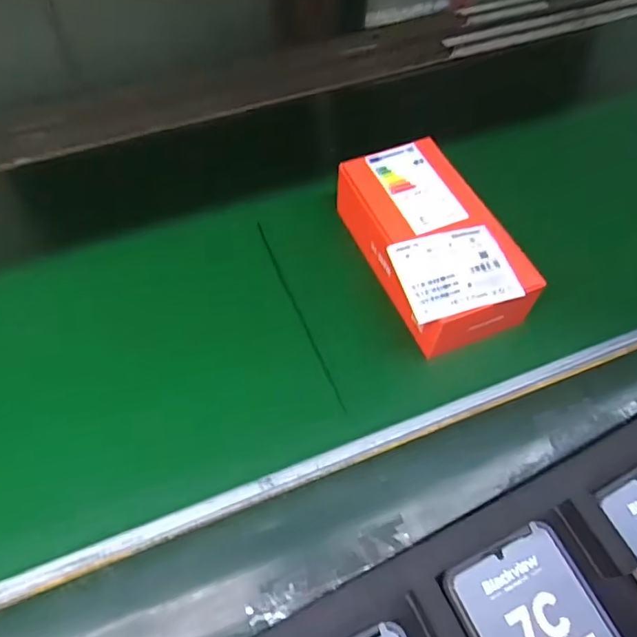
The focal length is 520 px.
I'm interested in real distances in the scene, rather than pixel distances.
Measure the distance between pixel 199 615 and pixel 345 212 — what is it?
349 millimetres

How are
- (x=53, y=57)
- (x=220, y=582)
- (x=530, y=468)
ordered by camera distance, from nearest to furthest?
(x=220, y=582)
(x=530, y=468)
(x=53, y=57)

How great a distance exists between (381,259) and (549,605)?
0.890ft

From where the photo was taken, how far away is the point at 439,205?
441mm

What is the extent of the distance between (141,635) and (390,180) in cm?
38.3

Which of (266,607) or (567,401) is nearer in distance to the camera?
(266,607)

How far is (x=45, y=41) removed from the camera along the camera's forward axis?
1.052 m

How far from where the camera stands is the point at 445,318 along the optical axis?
0.383 m

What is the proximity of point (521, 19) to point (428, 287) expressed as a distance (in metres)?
0.568

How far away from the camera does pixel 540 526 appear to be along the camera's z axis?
325 mm

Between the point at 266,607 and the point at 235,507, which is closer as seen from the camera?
the point at 266,607

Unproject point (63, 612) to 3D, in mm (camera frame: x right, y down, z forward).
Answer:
(-159, 183, 320)

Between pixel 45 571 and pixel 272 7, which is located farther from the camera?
pixel 272 7

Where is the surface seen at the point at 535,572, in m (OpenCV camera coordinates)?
(0.131, 0.153, 0.312)

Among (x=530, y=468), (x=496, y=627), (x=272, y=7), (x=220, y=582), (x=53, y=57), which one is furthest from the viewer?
(x=272, y=7)

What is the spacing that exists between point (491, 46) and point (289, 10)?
29.62 inches

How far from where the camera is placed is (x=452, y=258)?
0.409 meters

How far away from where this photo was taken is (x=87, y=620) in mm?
318

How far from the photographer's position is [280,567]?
33.4 centimetres

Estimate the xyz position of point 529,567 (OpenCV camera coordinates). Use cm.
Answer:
(12.8, 15.1, 31.3)

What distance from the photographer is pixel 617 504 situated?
33.4cm

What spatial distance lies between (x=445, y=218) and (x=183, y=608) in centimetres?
34.3

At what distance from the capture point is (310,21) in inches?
49.28
